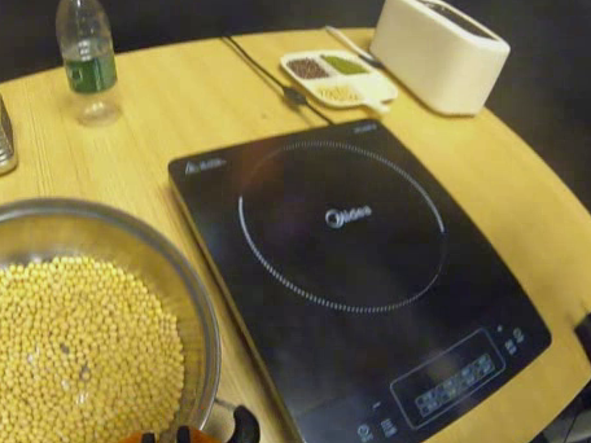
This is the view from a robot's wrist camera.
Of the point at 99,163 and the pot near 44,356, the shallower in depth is the pot near 44,356.
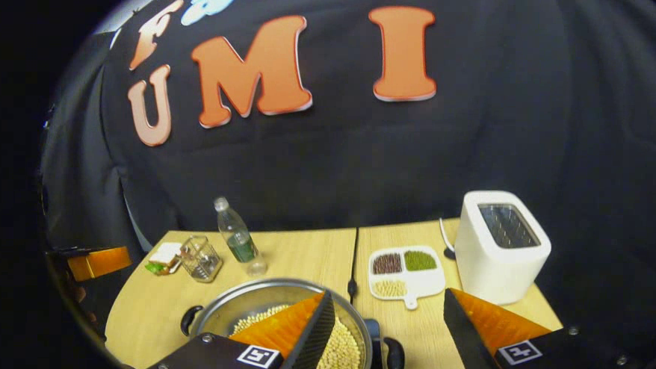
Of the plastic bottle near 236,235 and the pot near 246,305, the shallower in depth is the pot.
